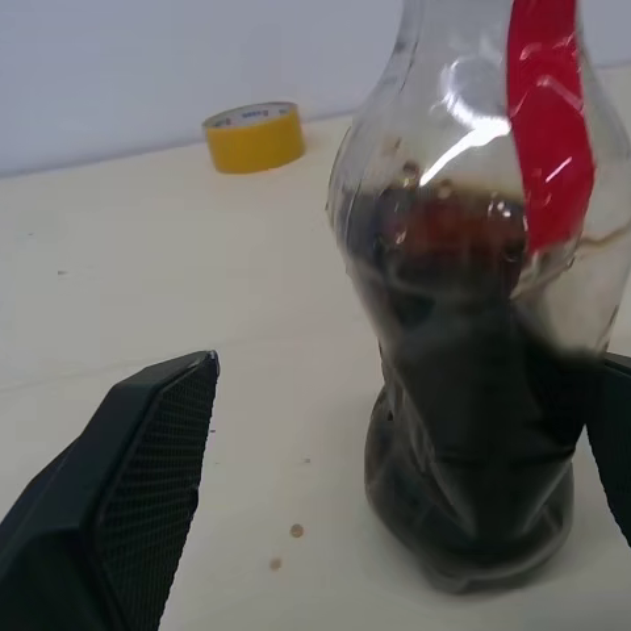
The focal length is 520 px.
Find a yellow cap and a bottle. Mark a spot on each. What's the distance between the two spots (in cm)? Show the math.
Yellow cap: pixel (251, 138), depth ≈ 42.4 cm
Bottle: pixel (502, 341), depth ≈ 7.7 cm
Gap in the image plane ≈ 18.4 cm
Depth gap = 42.4 - 7.7 = 34.7 cm
Distance = √(gap in the image plane² + depth gap²) = √(18.4² + 34.7²) = 39.3 cm
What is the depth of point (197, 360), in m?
0.093
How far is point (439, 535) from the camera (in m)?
0.111
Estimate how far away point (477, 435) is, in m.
0.087
